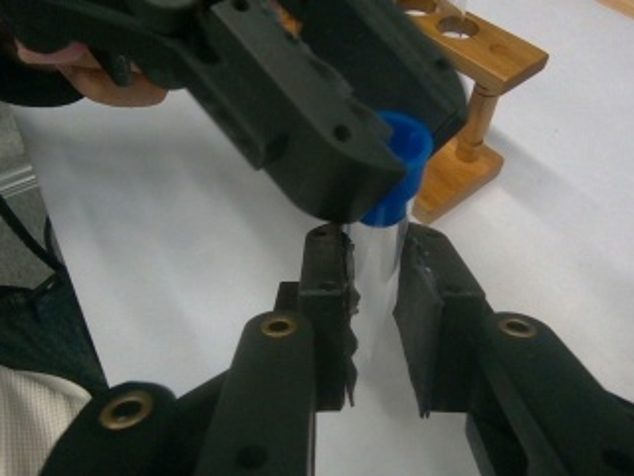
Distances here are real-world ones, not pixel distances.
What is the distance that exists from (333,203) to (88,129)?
301mm

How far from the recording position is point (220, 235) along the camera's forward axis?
0.26 metres

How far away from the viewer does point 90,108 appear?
0.33m

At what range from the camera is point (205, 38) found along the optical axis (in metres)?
0.07

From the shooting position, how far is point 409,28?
0.277 feet

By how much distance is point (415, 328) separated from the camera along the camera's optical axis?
0.280 feet

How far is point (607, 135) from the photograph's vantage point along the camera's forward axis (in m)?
0.29

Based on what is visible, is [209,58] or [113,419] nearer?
[113,419]

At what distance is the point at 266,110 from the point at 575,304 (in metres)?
0.21

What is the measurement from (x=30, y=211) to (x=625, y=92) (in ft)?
4.13

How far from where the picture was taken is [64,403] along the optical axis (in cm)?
23.8

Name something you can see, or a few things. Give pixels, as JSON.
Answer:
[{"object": "blue cap", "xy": [411, 177]}]

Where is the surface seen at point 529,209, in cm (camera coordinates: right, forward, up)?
(13.0, 25.9, 1.8)

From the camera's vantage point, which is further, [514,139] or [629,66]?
[629,66]

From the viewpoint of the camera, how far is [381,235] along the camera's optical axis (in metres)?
0.07

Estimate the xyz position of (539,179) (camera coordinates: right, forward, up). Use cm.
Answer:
(14.4, 27.3, 3.8)

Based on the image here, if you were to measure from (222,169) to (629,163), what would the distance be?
0.27m
